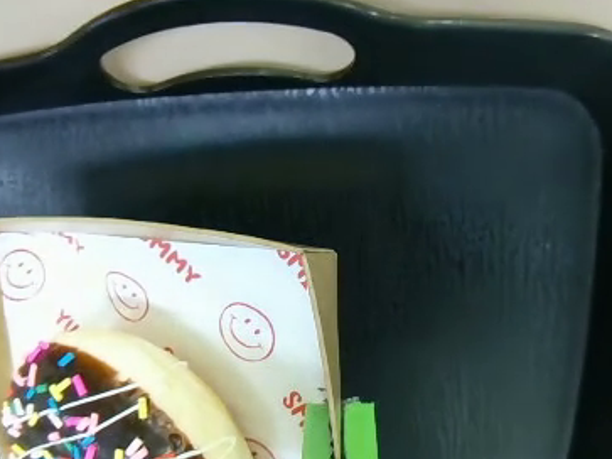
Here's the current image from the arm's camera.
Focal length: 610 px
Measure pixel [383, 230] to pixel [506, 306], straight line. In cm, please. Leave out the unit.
5.2
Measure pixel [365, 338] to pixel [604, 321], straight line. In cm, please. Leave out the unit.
8.7
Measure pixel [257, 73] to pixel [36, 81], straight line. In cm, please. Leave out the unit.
8.0
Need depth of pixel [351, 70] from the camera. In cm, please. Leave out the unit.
19.1
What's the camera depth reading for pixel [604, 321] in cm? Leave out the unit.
19.6
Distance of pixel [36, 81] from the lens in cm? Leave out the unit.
20.0
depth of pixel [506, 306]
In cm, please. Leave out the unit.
20.6
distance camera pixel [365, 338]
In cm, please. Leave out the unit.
21.8
